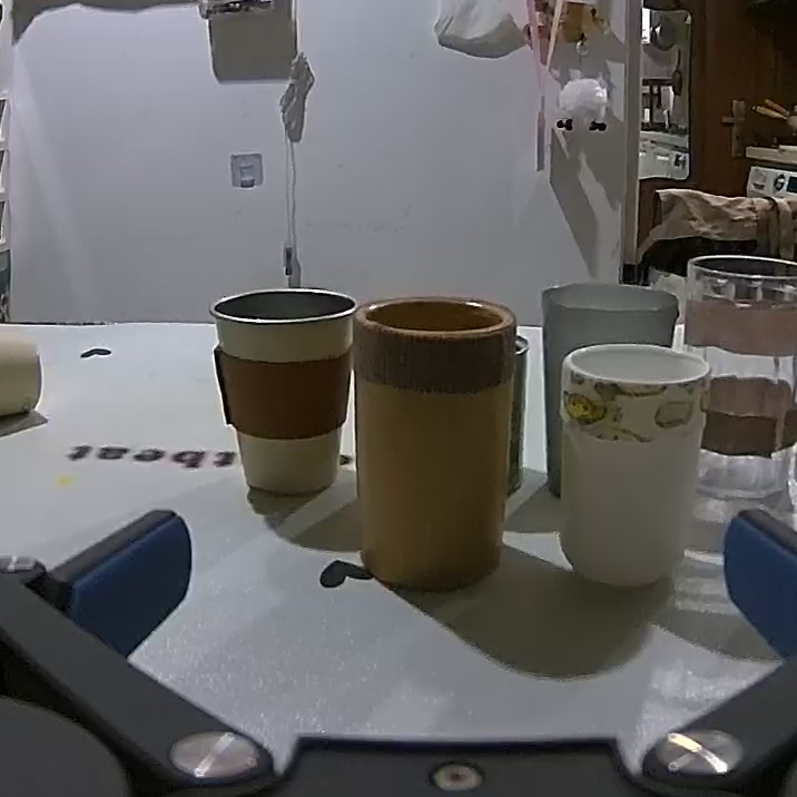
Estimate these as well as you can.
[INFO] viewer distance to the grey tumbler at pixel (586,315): 16.4 in
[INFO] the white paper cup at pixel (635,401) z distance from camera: 12.7 in
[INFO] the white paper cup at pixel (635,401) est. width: 2.3 in
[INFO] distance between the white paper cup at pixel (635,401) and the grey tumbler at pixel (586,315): 3.9 in
